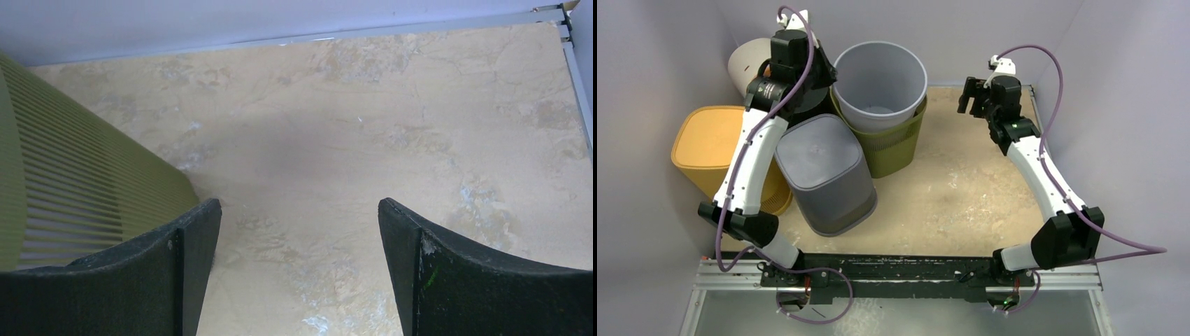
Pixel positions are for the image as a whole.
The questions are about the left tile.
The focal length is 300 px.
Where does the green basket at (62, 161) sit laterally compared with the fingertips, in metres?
Roughly 0.171 m to the left for the green basket at (62, 161).
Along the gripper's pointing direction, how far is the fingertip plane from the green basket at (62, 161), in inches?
About 2.4 in along the axis.
